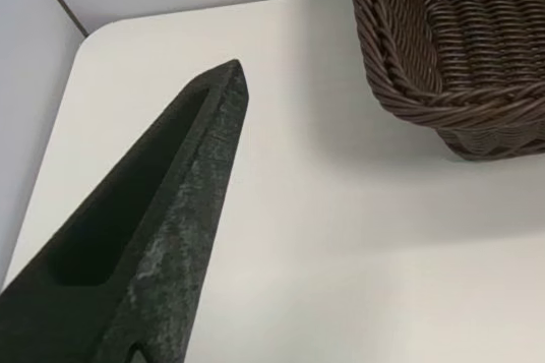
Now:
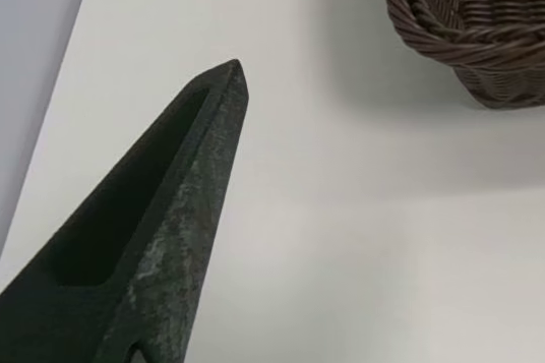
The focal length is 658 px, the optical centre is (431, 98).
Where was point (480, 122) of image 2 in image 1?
[459, 174]
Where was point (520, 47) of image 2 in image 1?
[490, 109]
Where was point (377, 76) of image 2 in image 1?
[360, 131]
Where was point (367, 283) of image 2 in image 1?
[352, 335]
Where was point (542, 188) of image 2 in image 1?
[519, 238]
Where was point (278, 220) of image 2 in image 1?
[265, 275]
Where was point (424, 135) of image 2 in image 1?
[406, 188]
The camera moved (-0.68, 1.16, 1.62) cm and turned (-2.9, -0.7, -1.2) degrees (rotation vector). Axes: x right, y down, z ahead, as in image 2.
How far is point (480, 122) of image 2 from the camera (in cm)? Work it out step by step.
Same point in image 1: (459, 174)
Lens distortion: small
Corrected for the turn = (459, 174) rotated by (2.9, 0.7, 1.2) degrees = (466, 141)
Parallax in y = 141 − 122 = 19 px
Pixels from centre = 141 − 98 = 43 px
Depth = (focal length × move down − pixels from centre × move ahead) / parallax = (658 × 1.16 − 43 × 1.62) / 19 = (763.28 − 69.66) / 19 = 693.62 / 19 = 36.5 cm
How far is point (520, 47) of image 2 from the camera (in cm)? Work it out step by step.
Same point in image 1: (490, 109)
Lens distortion: small
Corrected for the turn = (490, 109) rotated by (2.9, 0.7, 1.2) degrees = (498, 77)
Parallax in y = 77 − 47 = 30 px
Pixels from centre = 77 − 98 = -21 px
Depth = (focal length × move down − pixels from centre × move ahead) / parallax = (658 × 1.16 − (-21) × 1.62) / 30 = (763.28 − (-34.02)) / 30 = 797.3 / 30 = 26.6 cm
